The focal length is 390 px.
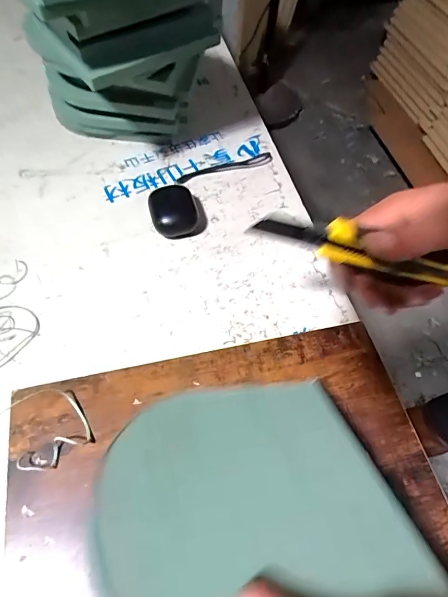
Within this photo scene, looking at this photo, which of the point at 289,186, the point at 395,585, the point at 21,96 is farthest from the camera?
the point at 21,96

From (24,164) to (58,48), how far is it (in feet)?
0.48

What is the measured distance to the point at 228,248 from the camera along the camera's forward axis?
420 millimetres

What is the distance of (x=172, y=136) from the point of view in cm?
48.8

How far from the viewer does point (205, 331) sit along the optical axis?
36.7 centimetres

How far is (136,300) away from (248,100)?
0.38 metres

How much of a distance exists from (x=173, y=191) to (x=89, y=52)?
146 millimetres

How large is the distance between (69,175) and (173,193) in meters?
0.14

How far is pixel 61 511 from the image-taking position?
283mm

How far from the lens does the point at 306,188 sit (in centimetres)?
176.7

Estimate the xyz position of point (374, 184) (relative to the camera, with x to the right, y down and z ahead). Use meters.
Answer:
(0.675, -0.510, 1.748)

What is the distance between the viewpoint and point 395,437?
32.1 cm

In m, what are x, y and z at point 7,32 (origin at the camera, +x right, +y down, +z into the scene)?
(-0.340, -0.417, 0.610)

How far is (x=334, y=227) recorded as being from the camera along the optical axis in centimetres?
26.0

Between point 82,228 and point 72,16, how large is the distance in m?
0.19

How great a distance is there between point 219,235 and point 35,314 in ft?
0.67

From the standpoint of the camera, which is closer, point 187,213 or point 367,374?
point 367,374

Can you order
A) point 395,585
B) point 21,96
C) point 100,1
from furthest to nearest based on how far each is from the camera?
point 21,96
point 100,1
point 395,585

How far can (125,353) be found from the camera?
0.35 meters

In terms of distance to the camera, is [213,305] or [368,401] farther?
[213,305]

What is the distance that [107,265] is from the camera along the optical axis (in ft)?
1.31

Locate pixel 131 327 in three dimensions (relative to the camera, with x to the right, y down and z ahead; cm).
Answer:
(-8.7, 2.7, 36.7)

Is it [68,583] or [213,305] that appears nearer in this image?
[68,583]
